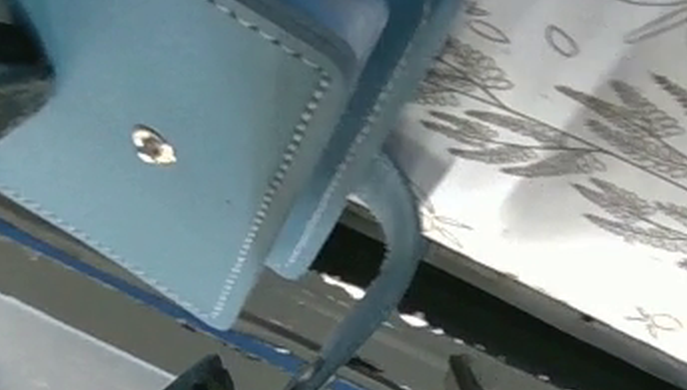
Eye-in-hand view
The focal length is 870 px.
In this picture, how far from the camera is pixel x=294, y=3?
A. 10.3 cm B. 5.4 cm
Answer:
A. 10.3 cm
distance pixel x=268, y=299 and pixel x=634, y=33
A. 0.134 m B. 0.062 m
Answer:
A. 0.134 m
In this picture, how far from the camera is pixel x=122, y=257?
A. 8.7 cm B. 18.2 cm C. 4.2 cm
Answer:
B. 18.2 cm
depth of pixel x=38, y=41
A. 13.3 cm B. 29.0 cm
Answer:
A. 13.3 cm
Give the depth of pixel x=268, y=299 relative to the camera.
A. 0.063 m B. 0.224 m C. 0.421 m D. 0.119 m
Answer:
B. 0.224 m
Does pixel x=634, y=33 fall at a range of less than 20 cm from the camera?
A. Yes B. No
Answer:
A. Yes
